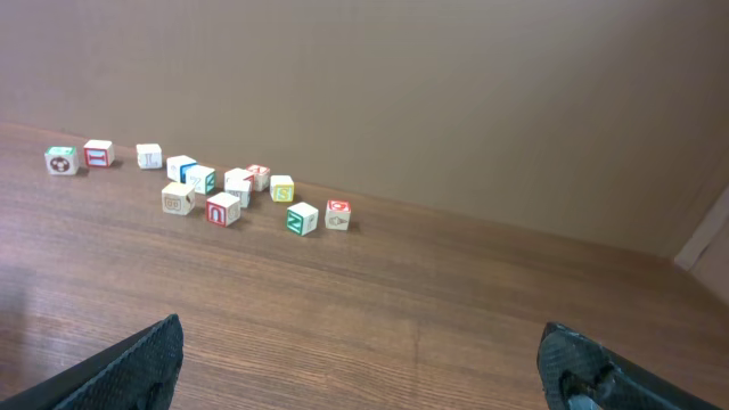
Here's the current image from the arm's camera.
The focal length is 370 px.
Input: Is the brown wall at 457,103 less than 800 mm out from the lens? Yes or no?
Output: Yes
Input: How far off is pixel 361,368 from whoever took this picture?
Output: 308 mm
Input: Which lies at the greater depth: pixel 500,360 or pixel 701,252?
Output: Pixel 701,252
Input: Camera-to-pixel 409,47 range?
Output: 530 mm
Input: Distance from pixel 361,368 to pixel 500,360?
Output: 136 mm
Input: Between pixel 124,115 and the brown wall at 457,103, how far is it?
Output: 538 mm
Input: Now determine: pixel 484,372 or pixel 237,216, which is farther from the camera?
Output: Pixel 237,216
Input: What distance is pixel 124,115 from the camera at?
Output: 605 mm
